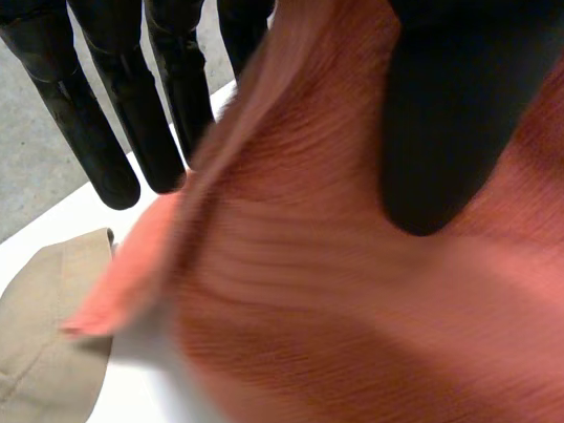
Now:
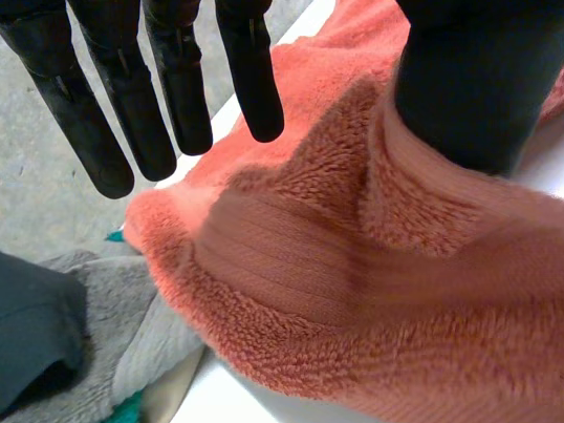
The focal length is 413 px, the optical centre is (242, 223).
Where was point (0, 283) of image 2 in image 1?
out of view
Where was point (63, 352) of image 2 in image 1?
out of view
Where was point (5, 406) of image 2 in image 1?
out of view
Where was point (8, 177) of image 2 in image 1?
out of view
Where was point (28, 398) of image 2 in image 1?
out of view
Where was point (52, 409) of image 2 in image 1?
out of view
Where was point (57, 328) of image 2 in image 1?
out of view
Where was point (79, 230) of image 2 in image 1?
out of view
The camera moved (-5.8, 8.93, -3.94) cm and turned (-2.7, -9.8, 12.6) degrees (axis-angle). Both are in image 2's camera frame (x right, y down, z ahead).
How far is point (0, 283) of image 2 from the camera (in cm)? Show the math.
Match in image 1: out of view, so can't triangulate
Depth ≈ 19.5 cm
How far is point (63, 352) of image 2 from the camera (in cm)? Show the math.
Match in image 1: out of view, so can't triangulate
Depth ≈ 17.5 cm
